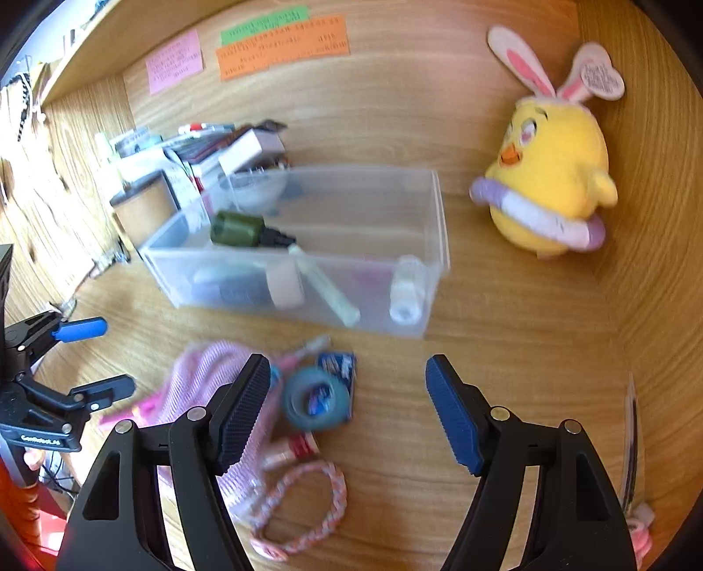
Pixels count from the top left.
Quick one: the dark green bottle at x=239, y=229 nearer the lens than the grey-blue tape roll at x=314, y=400?
No.
how far apart the small white bottle at x=406, y=289 and the grey-blue tape roll at x=314, y=400
Approx. 90 millimeters.
Report the depth value at the small white bottle at x=406, y=289.
Approx. 165 millimeters.
How far is the yellow bunny-eared chick plush at x=548, y=180 from me, looking through this camera?
Approx. 174 millimeters.
Is the distance from the camera to pixel x=456, y=289 greater than the distance to pixel x=166, y=132?
No.
What's the distance to pixel x=211, y=94 from the camera position?
Approx. 316 millimeters.
Figure out whether pixel x=293, y=448 or pixel x=238, y=263 is nearer the camera.
Pixel x=293, y=448.
At what distance from the camera does pixel x=240, y=211 appear?
Approx. 341 millimeters.
